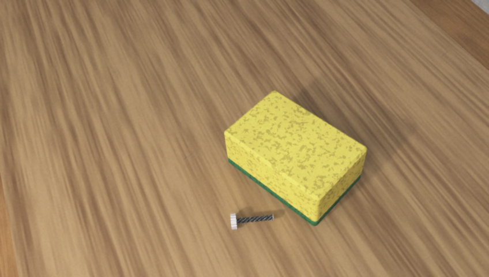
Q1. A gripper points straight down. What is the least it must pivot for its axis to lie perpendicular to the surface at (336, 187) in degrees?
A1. 90 deg

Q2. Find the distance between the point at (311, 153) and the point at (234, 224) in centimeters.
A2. 7.4 cm

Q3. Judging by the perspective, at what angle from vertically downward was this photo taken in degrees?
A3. 38 deg

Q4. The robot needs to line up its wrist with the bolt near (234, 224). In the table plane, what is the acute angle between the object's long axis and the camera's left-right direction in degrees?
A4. 4 deg

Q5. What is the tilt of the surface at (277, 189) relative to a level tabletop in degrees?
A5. 89 deg

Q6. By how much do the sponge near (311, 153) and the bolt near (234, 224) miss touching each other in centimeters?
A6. 1.4 cm

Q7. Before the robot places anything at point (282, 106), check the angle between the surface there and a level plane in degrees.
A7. 0 deg

